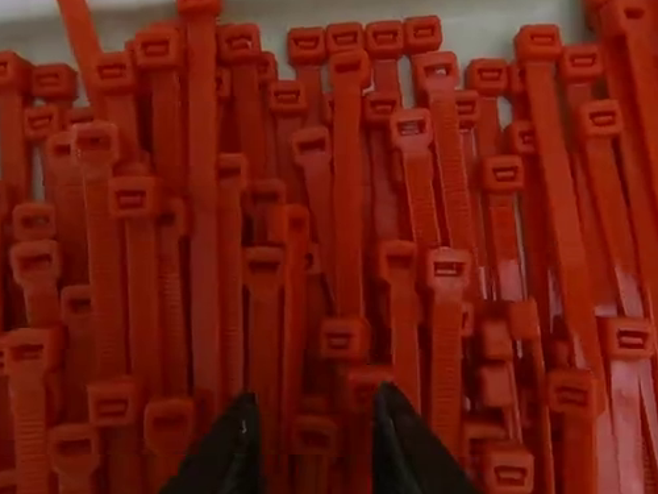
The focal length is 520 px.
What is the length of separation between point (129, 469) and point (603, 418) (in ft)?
0.300

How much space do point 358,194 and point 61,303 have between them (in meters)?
0.065

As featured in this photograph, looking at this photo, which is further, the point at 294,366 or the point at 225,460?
the point at 294,366

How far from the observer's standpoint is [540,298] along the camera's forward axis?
0.112 metres

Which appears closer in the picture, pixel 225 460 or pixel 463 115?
pixel 225 460

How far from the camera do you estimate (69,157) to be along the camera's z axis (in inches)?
4.31

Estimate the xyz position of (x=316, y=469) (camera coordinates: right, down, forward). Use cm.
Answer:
(-0.2, 4.3, 10.0)

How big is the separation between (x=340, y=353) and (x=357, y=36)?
2.91 inches

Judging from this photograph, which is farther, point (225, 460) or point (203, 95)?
point (203, 95)

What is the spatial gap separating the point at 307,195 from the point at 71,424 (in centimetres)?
6.5

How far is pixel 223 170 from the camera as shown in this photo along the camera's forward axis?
0.106 metres

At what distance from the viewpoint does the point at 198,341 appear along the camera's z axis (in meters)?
0.101

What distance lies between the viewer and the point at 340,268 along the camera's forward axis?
4.25 inches

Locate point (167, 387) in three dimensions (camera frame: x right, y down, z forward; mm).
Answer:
(-31, 27, 99)

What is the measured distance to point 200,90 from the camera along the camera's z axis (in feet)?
0.353

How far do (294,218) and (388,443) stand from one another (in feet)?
0.154

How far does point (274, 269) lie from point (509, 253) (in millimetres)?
52

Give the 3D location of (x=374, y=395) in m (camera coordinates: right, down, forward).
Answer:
(0.009, 0.028, 0.099)

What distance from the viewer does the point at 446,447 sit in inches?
2.78

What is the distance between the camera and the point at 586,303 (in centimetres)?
10.6

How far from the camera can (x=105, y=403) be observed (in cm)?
9.5
